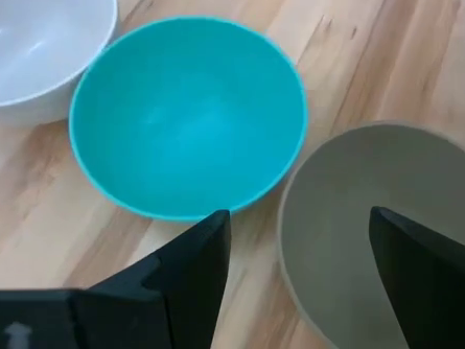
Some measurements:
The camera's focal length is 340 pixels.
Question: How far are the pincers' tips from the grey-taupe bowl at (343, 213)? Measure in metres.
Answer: Approx. 0.168 m.

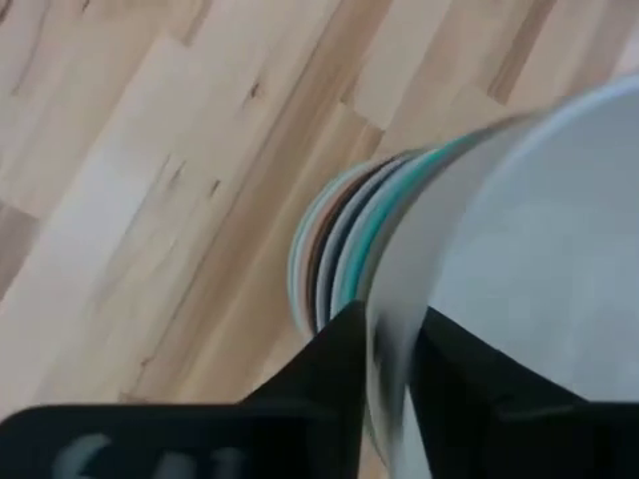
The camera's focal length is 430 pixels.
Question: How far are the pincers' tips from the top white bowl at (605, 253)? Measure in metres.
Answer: Approx. 0.101 m.

